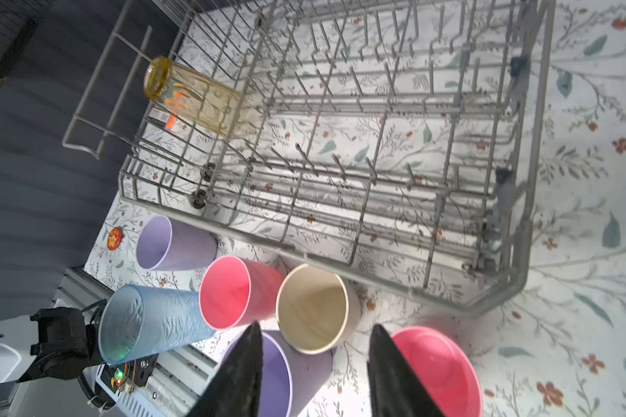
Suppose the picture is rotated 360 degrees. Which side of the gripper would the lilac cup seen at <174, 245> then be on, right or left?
left
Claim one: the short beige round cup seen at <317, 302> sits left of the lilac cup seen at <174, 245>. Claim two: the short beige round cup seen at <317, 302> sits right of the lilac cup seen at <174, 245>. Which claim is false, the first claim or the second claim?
the first claim
